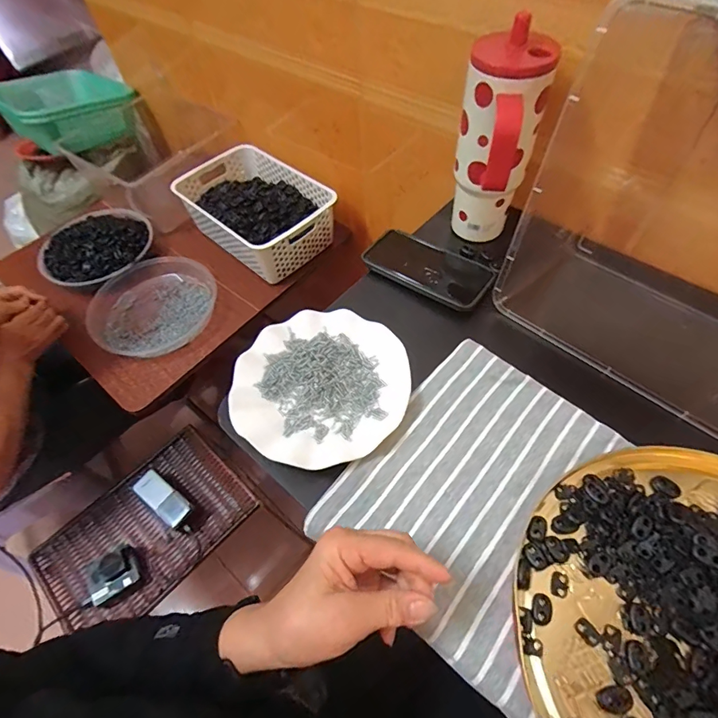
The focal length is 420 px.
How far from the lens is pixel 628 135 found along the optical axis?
1.511ft

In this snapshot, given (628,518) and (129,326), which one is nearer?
(628,518)

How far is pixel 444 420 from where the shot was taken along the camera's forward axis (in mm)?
427

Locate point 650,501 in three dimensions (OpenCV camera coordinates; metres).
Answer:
(0.251, 0.123, 0.359)

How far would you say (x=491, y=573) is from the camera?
34.8 centimetres

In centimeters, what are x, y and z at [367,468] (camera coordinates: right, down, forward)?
(0.8, 10.4, 39.7)

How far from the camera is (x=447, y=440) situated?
1.356ft

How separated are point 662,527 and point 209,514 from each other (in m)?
0.75

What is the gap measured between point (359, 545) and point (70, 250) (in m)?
0.93

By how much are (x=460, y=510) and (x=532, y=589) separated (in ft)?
0.26

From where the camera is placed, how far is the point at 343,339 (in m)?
0.48

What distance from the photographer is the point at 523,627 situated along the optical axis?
0.33m

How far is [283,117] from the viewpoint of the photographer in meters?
1.10

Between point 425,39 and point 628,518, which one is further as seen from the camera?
point 425,39

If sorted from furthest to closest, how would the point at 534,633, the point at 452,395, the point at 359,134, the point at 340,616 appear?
the point at 359,134
the point at 452,395
the point at 534,633
the point at 340,616

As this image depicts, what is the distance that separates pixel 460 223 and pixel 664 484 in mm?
376

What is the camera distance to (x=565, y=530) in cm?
36.0

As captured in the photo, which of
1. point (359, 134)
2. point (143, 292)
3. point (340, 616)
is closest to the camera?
point (340, 616)

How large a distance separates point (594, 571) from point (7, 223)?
210.9 centimetres

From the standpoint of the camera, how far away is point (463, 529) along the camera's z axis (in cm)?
36.9

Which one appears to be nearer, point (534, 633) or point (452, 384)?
point (534, 633)

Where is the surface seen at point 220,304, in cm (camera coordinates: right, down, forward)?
(-26.9, -10.5, 80.9)

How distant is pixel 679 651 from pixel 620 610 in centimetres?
4.2
